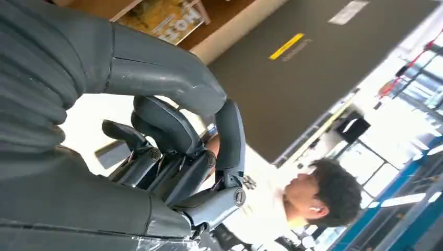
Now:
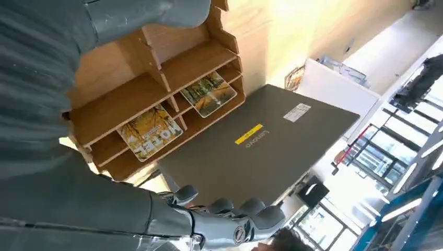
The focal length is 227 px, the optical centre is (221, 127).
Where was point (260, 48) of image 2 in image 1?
out of view
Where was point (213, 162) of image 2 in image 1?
[246, 82]
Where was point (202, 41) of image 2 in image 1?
out of view
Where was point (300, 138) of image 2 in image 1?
[352, 42]
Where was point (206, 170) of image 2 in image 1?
[238, 91]
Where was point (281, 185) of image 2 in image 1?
[331, 98]
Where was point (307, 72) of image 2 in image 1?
out of view
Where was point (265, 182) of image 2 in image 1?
[309, 96]
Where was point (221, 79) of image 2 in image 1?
out of view
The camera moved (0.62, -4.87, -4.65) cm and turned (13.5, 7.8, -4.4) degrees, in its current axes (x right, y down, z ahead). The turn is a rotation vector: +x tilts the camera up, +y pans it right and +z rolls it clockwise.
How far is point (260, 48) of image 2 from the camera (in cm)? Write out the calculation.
Match in image 1: out of view, so can't triangulate
Depth by eye ≈ 47.8 cm
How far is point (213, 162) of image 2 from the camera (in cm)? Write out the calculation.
Match in image 1: (246, 82)
Lens distortion: small
Corrected for the turn = (246, 82) rotated by (-13.5, -7.8, 4.4) degrees = (216, 137)
Disparity in y = 137 - 162 = -25 px
Pixels from centre = 137 - 127 = 10 px
Depth = (focal length × move down - pixels from centre × move ahead) / disparity = (227 × (-4.87) - 10 × (-4.65)) / (-25) = (-1105.49 - (-46.5)) / (-25) = -1058.99 / (-25) = 42.4 cm
